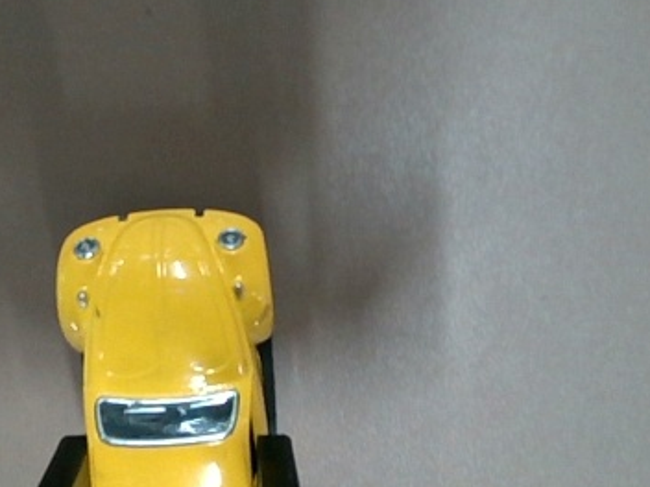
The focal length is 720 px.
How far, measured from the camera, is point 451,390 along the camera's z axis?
18.1 cm

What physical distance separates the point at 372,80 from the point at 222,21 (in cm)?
3.5

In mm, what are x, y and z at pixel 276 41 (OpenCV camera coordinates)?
(-11, -44, 154)

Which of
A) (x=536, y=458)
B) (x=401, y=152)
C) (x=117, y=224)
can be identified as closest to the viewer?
(x=117, y=224)

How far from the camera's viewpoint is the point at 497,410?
7.20 inches

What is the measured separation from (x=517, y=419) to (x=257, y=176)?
0.09 meters

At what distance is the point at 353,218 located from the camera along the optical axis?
0.17 meters

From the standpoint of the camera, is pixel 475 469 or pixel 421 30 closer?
pixel 421 30

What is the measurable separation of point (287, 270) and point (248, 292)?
0.03 metres

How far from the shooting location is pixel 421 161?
164 mm

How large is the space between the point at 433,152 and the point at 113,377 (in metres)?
0.08

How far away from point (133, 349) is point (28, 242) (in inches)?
1.97

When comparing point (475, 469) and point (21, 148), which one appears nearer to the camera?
point (21, 148)

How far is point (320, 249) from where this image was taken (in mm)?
169

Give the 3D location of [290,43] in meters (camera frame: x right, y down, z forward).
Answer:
(-0.008, -0.044, 0.155)

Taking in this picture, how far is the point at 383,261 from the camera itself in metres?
0.17

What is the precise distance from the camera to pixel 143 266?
138mm

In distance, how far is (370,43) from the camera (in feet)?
0.51

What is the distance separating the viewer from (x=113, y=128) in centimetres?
15.8

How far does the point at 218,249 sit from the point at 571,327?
87mm

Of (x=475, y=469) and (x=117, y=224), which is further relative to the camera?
(x=475, y=469)

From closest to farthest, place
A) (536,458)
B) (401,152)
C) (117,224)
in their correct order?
(117,224) < (401,152) < (536,458)

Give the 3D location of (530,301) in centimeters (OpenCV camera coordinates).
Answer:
(4.7, 1.3, 17.5)
